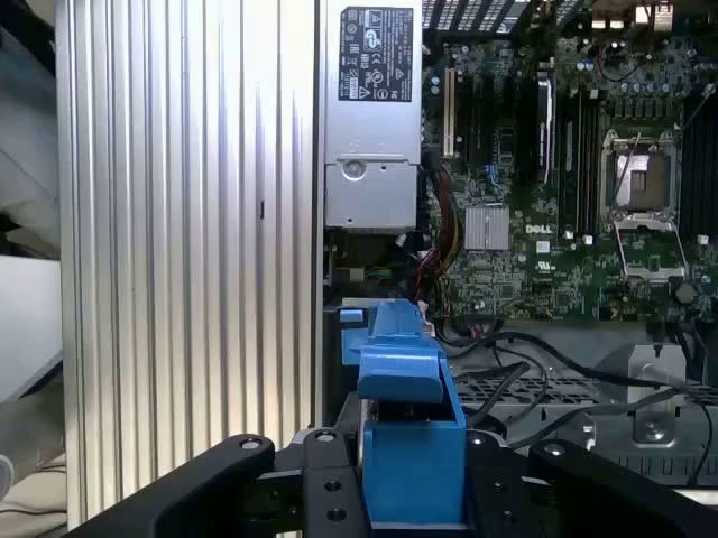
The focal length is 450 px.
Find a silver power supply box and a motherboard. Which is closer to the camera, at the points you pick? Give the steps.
Silver power supply box: pixel (375, 111), depth ≈ 30.4 cm
Motherboard: pixel (560, 191), depth ≈ 44.4 cm
Comparison: 30.4 < 44.4
Answer: silver power supply box
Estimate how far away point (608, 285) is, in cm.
45.4
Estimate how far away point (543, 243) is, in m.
0.450
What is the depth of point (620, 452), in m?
0.377
